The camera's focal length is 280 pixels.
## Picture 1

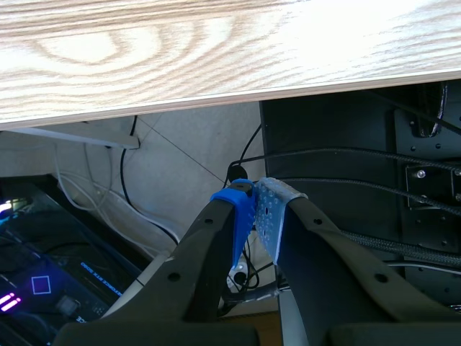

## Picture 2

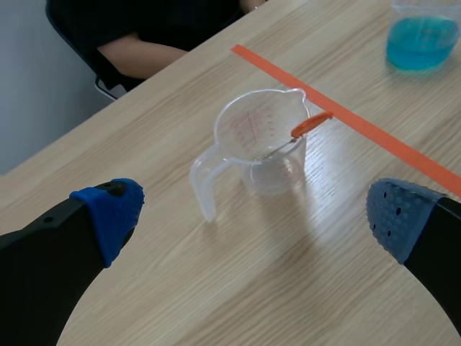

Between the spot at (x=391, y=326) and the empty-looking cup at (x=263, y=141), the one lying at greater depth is the empty-looking cup at (x=263, y=141).
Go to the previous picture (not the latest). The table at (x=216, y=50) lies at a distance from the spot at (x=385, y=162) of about 12.1 inches.
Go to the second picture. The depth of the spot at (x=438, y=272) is 3.1 inches.
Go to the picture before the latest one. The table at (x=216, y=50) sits 4.9 inches from the camera.
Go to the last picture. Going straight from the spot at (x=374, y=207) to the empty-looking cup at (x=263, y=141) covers 9.7 inches.
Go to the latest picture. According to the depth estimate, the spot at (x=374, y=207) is 4.1 inches from the camera.
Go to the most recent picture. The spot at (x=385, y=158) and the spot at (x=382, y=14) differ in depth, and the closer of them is the spot at (x=385, y=158).
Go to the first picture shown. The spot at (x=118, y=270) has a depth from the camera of 30.3 inches.
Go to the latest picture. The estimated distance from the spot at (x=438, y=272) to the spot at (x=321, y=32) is 18.5 inches.
